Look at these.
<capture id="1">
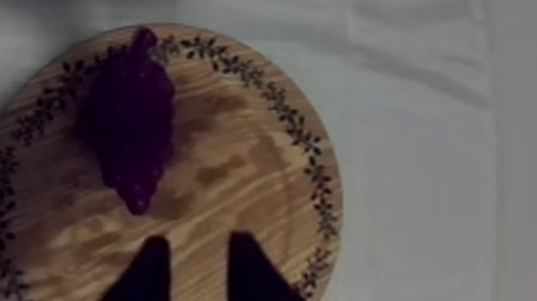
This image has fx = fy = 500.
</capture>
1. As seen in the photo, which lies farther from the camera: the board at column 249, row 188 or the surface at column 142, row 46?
The board at column 249, row 188 is farther.
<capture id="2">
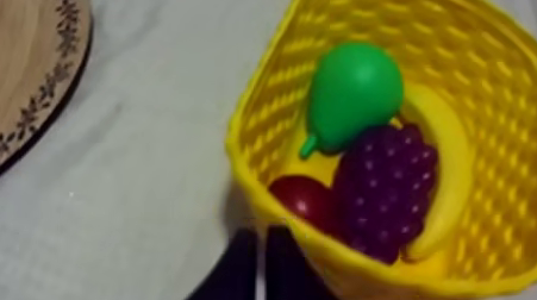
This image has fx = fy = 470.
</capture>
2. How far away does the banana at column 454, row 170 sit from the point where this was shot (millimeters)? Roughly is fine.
That's 302mm.
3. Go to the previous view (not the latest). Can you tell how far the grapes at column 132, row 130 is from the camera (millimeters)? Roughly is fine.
The depth is 320mm.
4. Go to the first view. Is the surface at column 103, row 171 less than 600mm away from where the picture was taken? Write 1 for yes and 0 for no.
1
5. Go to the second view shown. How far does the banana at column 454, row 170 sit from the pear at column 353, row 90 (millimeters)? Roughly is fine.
I get 91mm.
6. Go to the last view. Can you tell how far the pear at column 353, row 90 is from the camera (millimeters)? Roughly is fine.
Estimated at 288mm.
